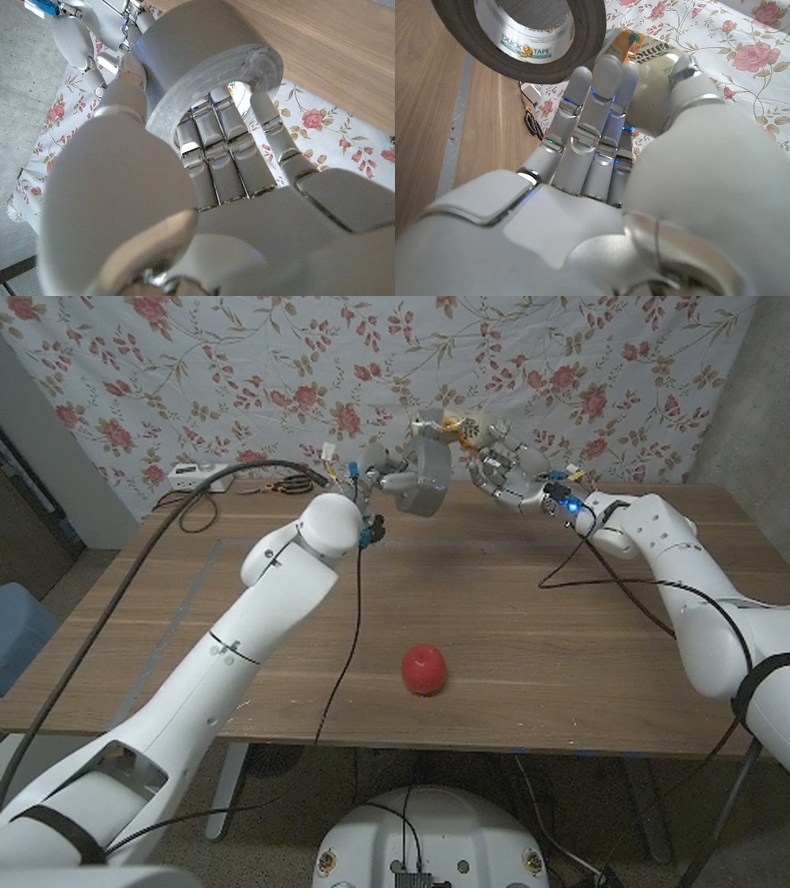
**Question:** Pixel (432, 171) is how far from pixel (497, 160), in mm? A rough figure will do. Answer in a sentence.
**Answer:** The distance separating pixel (497, 160) and pixel (432, 171) is roughly 145mm.

**Question:** Pixel (431, 54) — depth, in mm? A rough figure will do. Answer in a sentence.
**Answer:** The distance from the camera to pixel (431, 54) comes out to 404mm.

**Question:** Depth of pixel (497, 160) minus depth of pixel (427, 106), in mm? A rough figure will do. Answer in a sentence.
**Answer:** From the viewpoint, pixel (497, 160) is farther than pixel (427, 106) by approximately 89mm.

**Question:** Which is more close to camera, pixel (777, 83) or pixel (432, 171)? Answer in a sentence.
**Answer:** When pixel (777, 83) and pixel (432, 171) are compared by distance to the camera, the closer is pixel (432, 171).

**Question:** Need to know how much deeper pixel (773, 69) is than pixel (439, 151). Give it in mm. A rough figure will do. Answer in a sentence.
**Answer:** In this image, pixel (773, 69) is behind pixel (439, 151) by roughly 106mm.

